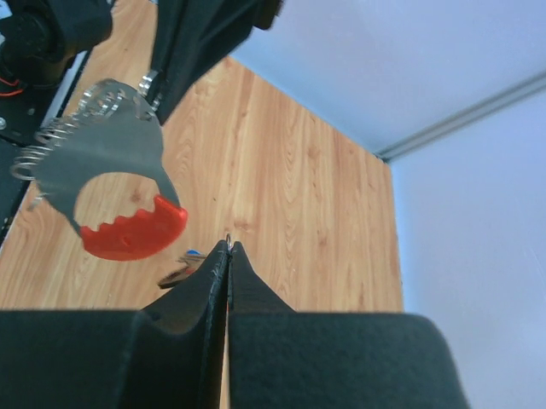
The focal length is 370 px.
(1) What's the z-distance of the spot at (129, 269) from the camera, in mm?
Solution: Approx. 419 mm.
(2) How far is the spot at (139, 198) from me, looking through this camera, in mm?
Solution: Approx. 458 mm.
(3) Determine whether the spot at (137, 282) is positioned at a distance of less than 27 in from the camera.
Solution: Yes.
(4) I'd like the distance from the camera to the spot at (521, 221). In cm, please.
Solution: Approx. 69.9 cm.
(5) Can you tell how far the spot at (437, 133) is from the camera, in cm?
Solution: Approx. 89.2 cm.
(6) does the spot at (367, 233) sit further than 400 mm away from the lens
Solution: Yes.
